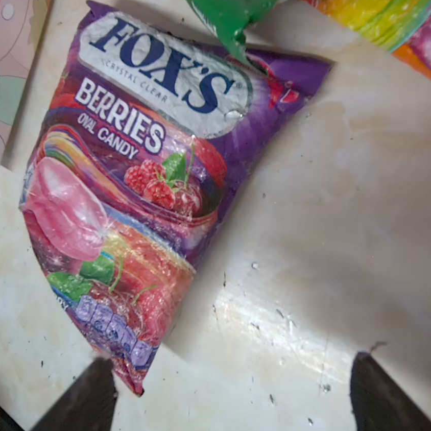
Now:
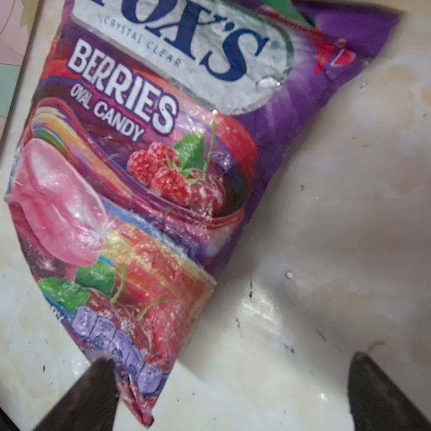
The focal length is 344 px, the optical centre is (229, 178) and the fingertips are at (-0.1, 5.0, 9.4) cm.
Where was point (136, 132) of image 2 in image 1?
[132, 151]
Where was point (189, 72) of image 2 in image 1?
[174, 106]
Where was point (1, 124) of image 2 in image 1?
[7, 131]
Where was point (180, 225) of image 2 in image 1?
[166, 224]
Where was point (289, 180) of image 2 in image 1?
[253, 189]
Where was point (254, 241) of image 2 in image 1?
[226, 238]
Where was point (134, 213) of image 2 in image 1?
[129, 215]
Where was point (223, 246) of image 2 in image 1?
[201, 241]
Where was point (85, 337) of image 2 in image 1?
[86, 322]
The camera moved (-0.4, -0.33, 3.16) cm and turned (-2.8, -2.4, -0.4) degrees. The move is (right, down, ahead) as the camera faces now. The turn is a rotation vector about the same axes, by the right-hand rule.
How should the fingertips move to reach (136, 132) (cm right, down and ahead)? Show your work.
In image 1: (132, 151)
Lens distortion: small, but non-square pixels can throw off triangulation
Depth ~ 11.5 cm
Right of the camera = (x - centre x) * depth / focal length = (136 - 229) * 11.5 / 344 = -3.1 cm
Down from the camera = (y - centre y) * depth / focal length = (132 - 178) * 11.5 / 344 = -1.5 cm
Offset = (right, down, depth) - fingertips = (-3.1, -1.5, 11.5) - (-0.1, 5.0, 9.4) = (-3.0, -6.5, 2.1) cm
If I closed now, would that point be between the fingertips? no
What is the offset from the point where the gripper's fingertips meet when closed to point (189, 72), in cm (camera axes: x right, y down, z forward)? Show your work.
In image 1: (174, 106)
Lens distortion: small
Without the rotation = (174, 106) rotated by (2.8, 2.4, 0.4) degrees = (189, 88)
Shift in y = 88 - 72 = 16 px
Pixels from centre = 88 - 178 = -90 px
Depth = (focal length * move down - pixels from centre * move ahead) / shift = (344 * (-0.33) - (-90) * 3.16) / 16 = (-113.52 - (-284.4)) / 16 = 170.88 / 16 = 10.7 cm
Right of the camera ~ -1.2 cm
Down from the camera ~ -3.1 cm
Offset = (right, down, depth) - fingertips = (-1.2, -3.1, 10.7) - (-0.1, 5.0, 9.4) = (-1.1, -8.1, 1.3) cm
If I closed now, would that point be between the fingertips? no
